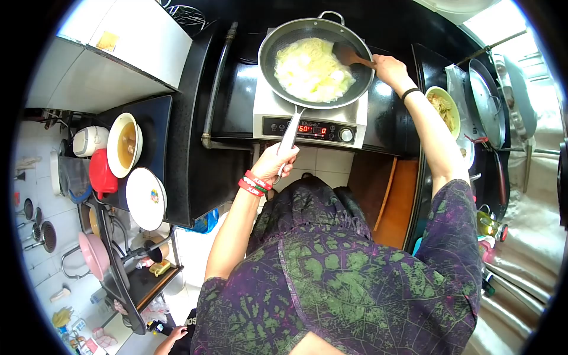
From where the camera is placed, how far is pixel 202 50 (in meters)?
0.45

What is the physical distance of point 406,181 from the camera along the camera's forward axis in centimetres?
62.9

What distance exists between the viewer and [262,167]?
367mm

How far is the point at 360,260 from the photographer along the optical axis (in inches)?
8.06

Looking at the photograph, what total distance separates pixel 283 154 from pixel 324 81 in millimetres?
284

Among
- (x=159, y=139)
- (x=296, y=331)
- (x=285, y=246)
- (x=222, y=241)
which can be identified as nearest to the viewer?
(x=296, y=331)

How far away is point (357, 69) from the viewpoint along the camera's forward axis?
46.1cm

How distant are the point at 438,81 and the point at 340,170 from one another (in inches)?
37.33

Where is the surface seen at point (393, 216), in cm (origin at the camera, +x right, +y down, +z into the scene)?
(41.6, 13.7, 67.3)

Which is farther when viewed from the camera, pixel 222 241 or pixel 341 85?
pixel 341 85

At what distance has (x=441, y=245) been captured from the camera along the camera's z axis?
0.17 metres

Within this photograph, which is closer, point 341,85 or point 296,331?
point 296,331

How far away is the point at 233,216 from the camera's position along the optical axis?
35.5 centimetres

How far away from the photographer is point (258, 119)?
52.2cm

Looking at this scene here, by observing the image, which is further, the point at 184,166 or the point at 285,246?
the point at 184,166

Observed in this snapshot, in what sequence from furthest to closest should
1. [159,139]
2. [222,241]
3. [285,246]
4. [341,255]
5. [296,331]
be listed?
[159,139] → [222,241] → [285,246] → [341,255] → [296,331]

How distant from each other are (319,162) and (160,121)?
42.54 inches

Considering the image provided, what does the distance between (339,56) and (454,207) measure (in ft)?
1.73

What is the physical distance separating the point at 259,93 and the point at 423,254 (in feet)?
1.87

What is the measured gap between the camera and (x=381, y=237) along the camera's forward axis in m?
0.70

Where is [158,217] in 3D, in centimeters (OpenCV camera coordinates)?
(-42.0, 10.4, 44.5)

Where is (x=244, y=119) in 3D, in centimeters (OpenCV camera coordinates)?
(-18.8, -24.4, 64.6)

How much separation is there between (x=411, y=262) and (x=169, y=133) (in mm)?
694
